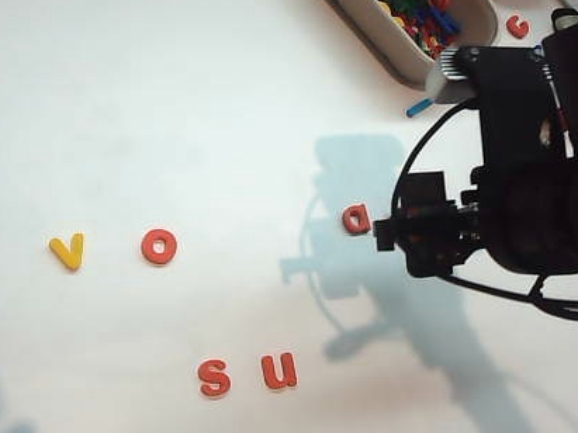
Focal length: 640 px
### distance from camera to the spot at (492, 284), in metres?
0.539 m

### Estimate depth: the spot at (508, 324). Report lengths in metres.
0.529 m

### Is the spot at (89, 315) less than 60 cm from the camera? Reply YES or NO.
YES

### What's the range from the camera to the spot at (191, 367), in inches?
16.6 in

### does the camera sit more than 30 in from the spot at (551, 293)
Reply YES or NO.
NO

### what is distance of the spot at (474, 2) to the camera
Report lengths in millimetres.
597 mm

